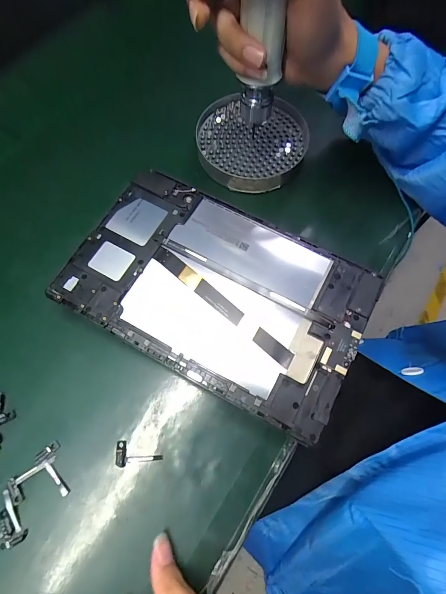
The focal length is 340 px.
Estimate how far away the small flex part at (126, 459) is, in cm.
25.6
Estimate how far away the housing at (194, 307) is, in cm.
28.1
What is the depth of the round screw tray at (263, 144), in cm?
35.2
